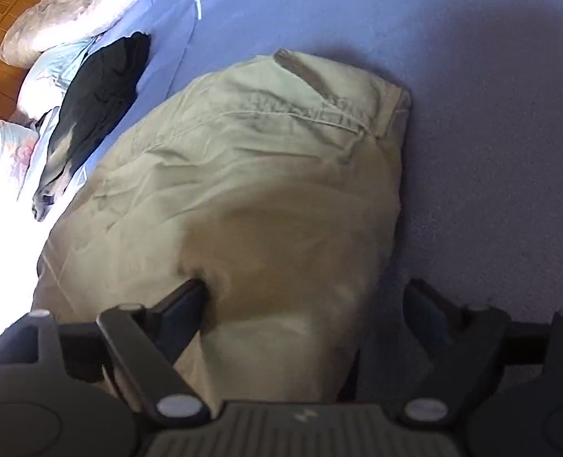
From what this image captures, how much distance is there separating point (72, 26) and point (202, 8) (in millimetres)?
782

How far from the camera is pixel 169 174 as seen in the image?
0.614ft

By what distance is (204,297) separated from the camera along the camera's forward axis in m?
0.136

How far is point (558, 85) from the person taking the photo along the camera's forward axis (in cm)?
15.6

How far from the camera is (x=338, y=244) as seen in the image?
0.144 meters

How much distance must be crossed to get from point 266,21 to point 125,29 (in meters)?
0.621

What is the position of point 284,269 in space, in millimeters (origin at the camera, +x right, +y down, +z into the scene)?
(1, 14, 138)

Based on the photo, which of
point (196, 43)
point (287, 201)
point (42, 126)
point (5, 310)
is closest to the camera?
point (287, 201)

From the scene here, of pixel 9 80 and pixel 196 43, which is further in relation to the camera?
pixel 9 80

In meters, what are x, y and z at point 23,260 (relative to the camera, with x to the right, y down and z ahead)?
(-0.475, 0.069, 0.669)

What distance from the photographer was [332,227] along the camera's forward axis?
146mm

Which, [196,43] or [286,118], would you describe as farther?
[196,43]

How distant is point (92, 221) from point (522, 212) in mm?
231

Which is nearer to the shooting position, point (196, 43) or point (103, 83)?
point (196, 43)

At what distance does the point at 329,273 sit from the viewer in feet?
0.458

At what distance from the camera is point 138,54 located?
1.955 feet

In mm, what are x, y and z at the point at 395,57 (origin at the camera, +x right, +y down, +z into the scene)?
(70, -104, 236)

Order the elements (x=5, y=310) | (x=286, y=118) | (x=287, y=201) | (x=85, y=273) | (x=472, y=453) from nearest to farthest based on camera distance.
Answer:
(x=472, y=453), (x=287, y=201), (x=286, y=118), (x=85, y=273), (x=5, y=310)

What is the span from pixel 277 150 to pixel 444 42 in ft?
0.426

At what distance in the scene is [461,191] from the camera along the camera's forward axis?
0.580ft

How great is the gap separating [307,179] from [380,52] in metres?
0.143

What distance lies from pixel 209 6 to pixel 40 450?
0.567 m

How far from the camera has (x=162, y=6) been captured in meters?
0.691
